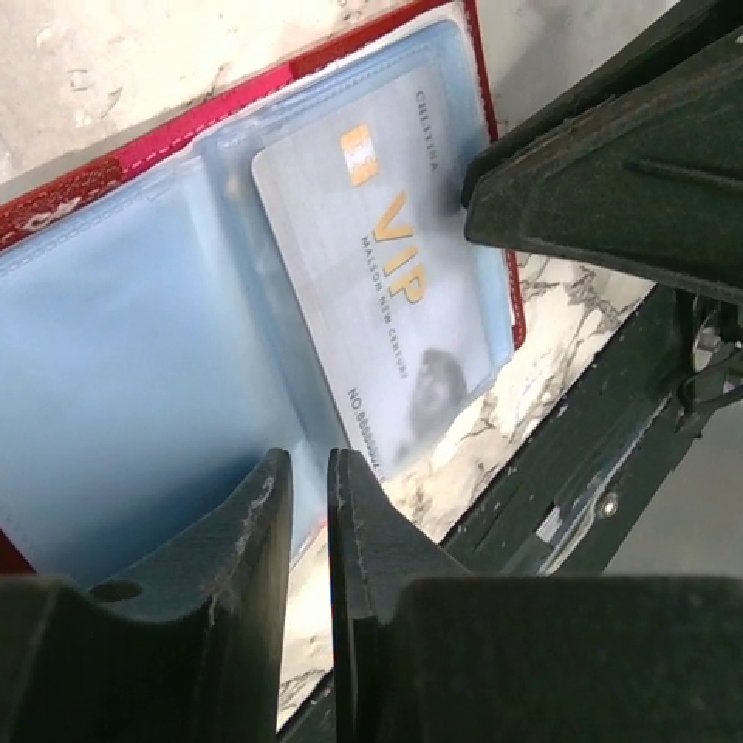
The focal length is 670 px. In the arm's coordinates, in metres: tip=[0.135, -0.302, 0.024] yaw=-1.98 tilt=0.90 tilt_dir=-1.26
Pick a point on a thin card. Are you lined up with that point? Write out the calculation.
Thin card: at (356, 178)
Where the gripper would land, going straight down: (276, 445)
Offset right in the picture ≈ 0.017 m
Offset up in the picture ≈ 0.061 m
Picture right, in the arm's axes = (cos(yaw), sin(yaw)) = (cos(-1.98), sin(-1.98)) = (-0.398, -0.917)
Picture up, in the arm's axes = (-sin(yaw), cos(yaw)) = (0.917, -0.398)
Move = offset right · picture right + offset up · picture up = 0.017 · (-0.398, -0.917) + 0.061 · (0.917, -0.398) = (0.049, -0.040) m
Target = tip + move = (0.135, -0.302) + (0.049, -0.040) = (0.184, -0.342) m
Distance to move = √(0.049² + (-0.040)²) = 0.063 m
Lined up (within 0.02 m)? 0.063 ≥ 0.02, so no
